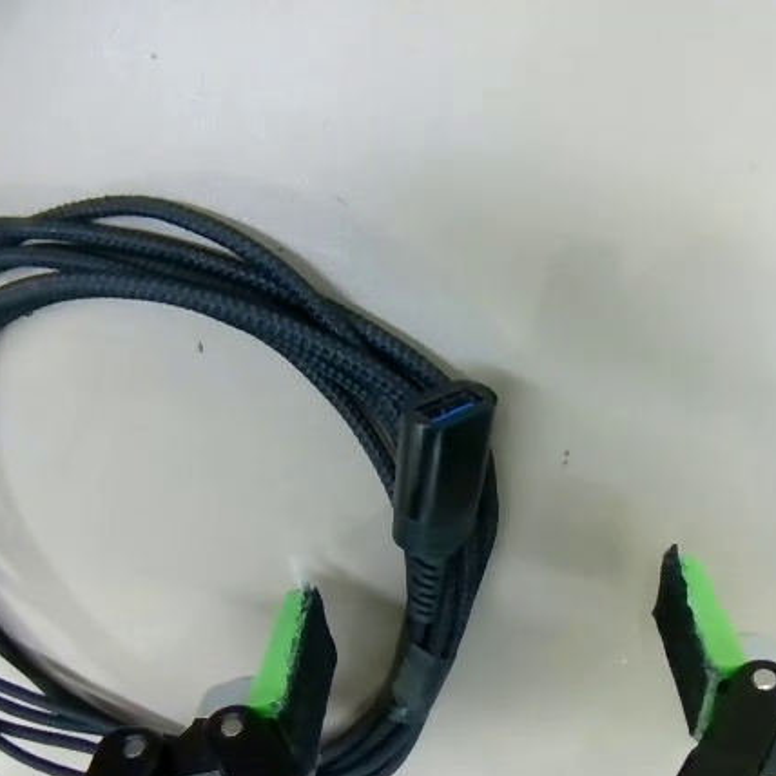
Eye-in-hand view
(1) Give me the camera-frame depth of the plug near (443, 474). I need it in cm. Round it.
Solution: The plug near (443, 474) sits about 12 cm away.
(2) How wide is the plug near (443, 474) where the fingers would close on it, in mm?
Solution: About 17 mm.
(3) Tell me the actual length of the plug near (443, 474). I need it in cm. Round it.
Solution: My estimate is 4 cm.
